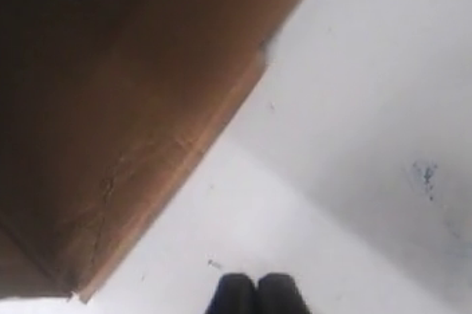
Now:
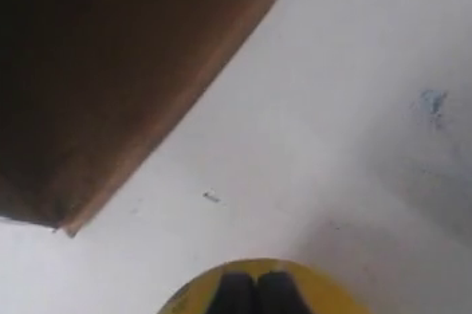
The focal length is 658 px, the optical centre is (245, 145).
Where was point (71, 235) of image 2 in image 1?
[84, 302]
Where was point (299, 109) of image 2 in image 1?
[296, 177]
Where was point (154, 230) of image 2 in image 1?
[163, 296]
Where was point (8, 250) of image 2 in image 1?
out of view
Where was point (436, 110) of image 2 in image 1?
[428, 181]
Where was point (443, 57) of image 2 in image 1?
[432, 127]
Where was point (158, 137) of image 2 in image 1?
[162, 204]
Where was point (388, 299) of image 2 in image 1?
out of view
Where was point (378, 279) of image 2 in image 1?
out of view
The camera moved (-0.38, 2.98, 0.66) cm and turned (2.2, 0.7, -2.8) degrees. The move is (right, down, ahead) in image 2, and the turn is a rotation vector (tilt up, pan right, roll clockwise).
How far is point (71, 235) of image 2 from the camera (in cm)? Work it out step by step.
In image 1: (84, 302)
Lens distortion: small
Corrected for the turn = (84, 302) rotated by (-2.2, -0.7, 2.8) degrees = (66, 321)
Parallax in y = 321 - 235 = 86 px
Pixels from centre = 321 - 145 = 176 px
Depth = (focal length * move down - pixels from centre * move ahead) / parallax = (658 * 2.98 - 176 * 0.66) / 86 = (1960.84 - 116.16) / 86 = 1844.68 / 86 = 21.4 cm
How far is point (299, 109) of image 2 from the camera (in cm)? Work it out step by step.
In image 1: (296, 177)
Lens distortion: small
Corrected for the turn = (296, 177) rotated by (-2.2, -0.7, 2.8) degrees = (286, 205)
Parallax in y = 205 - 109 = 96 px
Pixels from centre = 205 - 145 = 60 px
Depth = (focal length * move down - pixels from centre * move ahead) / parallax = (658 * 2.98 - 60 * 0.66) / 96 = (1960.84 - 39.6) / 96 = 1921.24 / 96 = 20.0 cm
